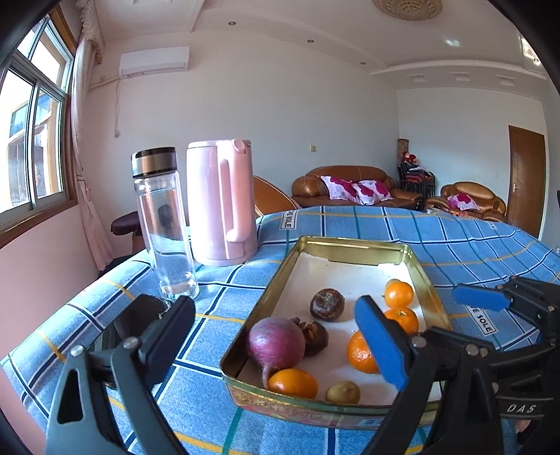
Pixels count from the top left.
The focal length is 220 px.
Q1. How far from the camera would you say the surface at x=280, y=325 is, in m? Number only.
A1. 0.163

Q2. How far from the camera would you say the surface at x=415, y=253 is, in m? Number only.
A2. 0.373

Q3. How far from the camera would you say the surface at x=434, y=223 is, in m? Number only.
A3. 0.415

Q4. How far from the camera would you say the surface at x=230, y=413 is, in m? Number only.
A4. 0.132

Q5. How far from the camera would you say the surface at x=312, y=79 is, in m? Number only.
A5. 2.483

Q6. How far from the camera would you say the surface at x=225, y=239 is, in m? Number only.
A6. 0.372

